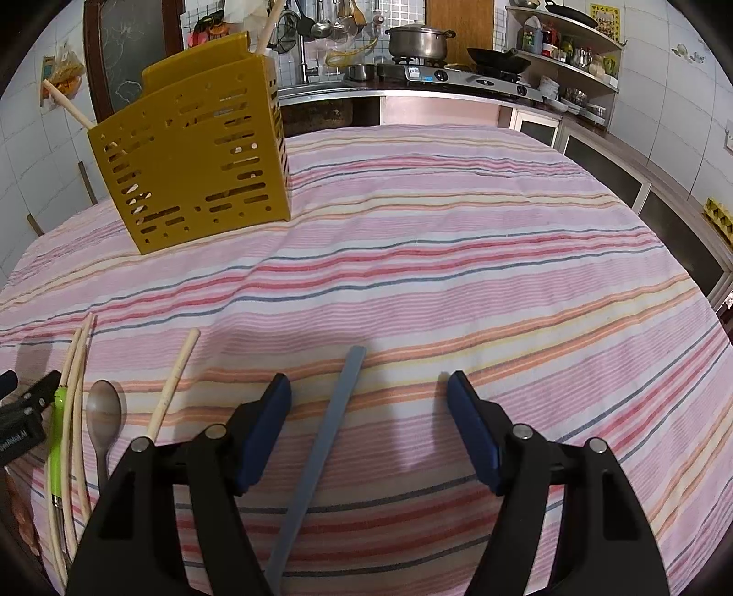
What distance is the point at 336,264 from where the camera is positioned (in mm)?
169

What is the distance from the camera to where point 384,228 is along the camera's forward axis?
0.19m

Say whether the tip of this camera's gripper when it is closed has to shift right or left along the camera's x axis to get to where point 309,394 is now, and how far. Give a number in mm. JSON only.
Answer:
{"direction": "left", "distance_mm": 26}

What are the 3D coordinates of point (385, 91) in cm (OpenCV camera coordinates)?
(5.9, -69.8, 74.8)

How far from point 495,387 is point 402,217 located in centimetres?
13.5

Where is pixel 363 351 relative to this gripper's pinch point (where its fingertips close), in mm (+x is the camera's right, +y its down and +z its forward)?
(-3, -13, 2)

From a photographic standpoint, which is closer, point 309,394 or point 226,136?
point 309,394

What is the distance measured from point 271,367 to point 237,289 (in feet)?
0.20

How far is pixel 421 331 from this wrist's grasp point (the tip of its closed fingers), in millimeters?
35

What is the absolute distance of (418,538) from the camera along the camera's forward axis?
76 millimetres

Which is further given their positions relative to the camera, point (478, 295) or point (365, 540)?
point (478, 295)

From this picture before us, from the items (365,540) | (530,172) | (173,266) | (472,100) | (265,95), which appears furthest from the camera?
(472,100)

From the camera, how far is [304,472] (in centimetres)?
9.4

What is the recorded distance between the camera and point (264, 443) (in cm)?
7.8

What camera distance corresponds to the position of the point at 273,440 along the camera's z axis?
0.282 ft

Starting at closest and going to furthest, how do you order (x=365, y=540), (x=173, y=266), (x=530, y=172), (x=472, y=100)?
(x=365, y=540), (x=173, y=266), (x=530, y=172), (x=472, y=100)

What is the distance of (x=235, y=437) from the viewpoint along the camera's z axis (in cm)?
6.9

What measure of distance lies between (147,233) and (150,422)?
165 mm

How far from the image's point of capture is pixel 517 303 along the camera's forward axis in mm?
147

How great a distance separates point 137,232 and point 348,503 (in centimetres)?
25.4

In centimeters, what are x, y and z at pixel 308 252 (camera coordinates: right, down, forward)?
(-3.8, -3.2, 17.7)

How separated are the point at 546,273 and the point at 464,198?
0.319 ft

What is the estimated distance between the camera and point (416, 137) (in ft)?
1.02

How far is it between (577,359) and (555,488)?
0.231ft

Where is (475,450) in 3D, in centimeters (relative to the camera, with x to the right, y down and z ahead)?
(3.4, 4.7, 7.5)

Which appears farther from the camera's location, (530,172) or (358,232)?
(530,172)

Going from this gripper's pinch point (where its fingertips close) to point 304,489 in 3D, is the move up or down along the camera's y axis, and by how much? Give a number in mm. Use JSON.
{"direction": "down", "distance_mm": 35}
